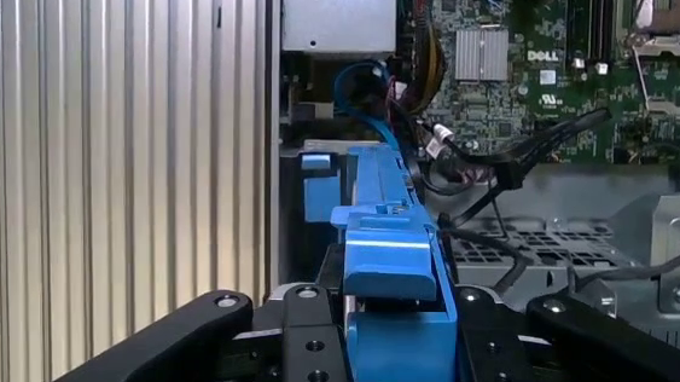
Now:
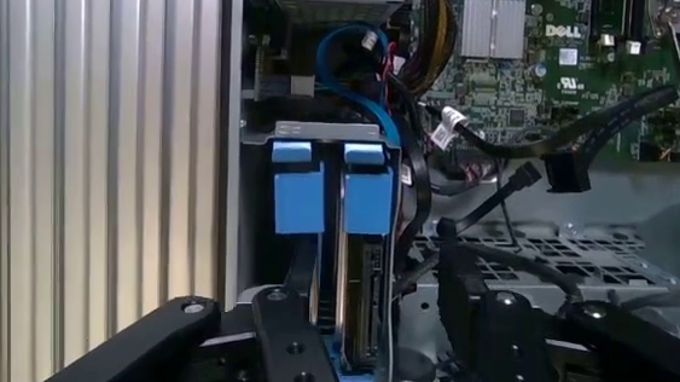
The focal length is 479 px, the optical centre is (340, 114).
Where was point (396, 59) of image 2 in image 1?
[399, 86]
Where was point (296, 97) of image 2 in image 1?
[319, 119]
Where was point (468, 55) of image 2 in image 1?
[461, 78]
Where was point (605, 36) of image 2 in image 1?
[577, 60]
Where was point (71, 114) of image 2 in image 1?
[139, 133]
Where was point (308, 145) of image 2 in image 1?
[328, 157]
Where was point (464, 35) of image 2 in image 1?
[457, 62]
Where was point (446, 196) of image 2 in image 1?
[446, 196]
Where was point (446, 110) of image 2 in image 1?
[436, 127]
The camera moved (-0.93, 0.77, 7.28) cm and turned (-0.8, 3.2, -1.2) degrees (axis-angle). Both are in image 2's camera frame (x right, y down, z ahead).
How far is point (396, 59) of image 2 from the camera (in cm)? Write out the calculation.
Match in image 1: (399, 86)
Lens distortion: small
With the camera's turn undone = (399, 86) rotated by (0.8, -3.2, 1.2) degrees = (373, 80)
Shift in x = 373 - 396 = -23 px
Pixels from centre = 373 - 340 = 33 px
Depth = (focal length * move right - pixels from centre * move ahead) / shift = (479 * (-0.93) - 33 * 7.28) / (-23) = (-445.47 - 240.24) / (-23) = -685.71 / (-23) = 29.8 cm
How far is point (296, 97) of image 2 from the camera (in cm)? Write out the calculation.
Match in image 1: (319, 119)
Lens distortion: small
With the camera's turn undone = (319, 119) rotated by (0.8, -3.2, 1.2) degrees = (292, 112)
Shift in y = 112 - 97 = 15 px
Pixels from centre = 112 - 114 = -2 px
Depth = (focal length * move down - pixels from centre * move ahead) / shift = (479 * 0.77 - (-2) * 7.28) / 15 = (368.83 - (-14.56)) / 15 = 383.39 / 15 = 25.6 cm
